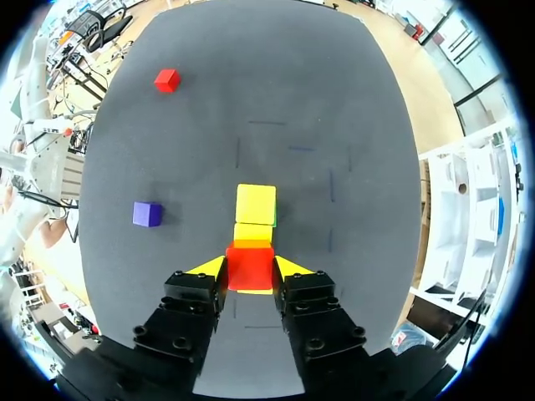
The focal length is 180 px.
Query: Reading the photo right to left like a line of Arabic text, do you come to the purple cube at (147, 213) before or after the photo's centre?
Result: after
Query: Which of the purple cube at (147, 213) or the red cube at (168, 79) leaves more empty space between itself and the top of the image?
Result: the purple cube
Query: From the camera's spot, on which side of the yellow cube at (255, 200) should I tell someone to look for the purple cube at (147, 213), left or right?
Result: left
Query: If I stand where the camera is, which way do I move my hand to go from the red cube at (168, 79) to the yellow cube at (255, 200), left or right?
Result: right
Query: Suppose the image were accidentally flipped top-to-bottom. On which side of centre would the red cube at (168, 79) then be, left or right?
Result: left
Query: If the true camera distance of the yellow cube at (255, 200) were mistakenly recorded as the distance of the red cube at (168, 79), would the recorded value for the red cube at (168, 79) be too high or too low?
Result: too low
